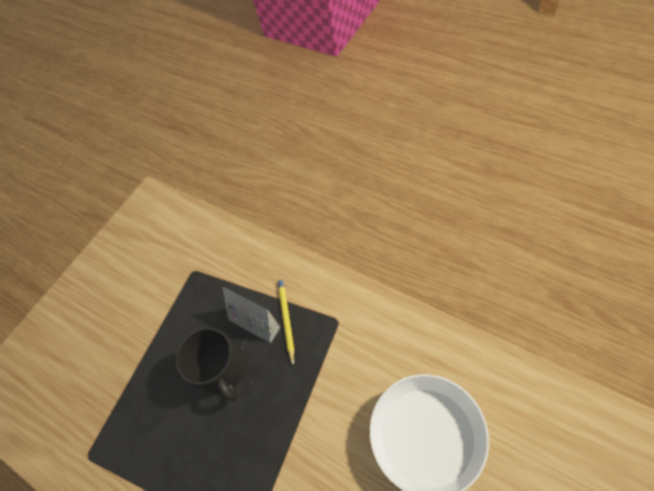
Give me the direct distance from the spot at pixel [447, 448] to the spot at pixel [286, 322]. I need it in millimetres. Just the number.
289
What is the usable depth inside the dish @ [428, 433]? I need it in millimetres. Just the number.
35
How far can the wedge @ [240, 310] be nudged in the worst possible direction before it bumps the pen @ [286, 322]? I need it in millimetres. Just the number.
8
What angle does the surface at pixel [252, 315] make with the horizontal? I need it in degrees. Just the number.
70
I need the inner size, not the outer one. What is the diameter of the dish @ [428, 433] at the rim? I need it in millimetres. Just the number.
144
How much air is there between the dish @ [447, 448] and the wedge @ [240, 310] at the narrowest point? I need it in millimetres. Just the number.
192
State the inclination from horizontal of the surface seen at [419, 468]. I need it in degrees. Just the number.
0
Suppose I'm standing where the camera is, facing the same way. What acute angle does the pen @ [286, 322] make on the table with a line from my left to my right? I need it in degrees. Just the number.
79
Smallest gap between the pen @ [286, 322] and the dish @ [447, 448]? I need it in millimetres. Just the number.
144
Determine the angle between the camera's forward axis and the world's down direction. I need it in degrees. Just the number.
30
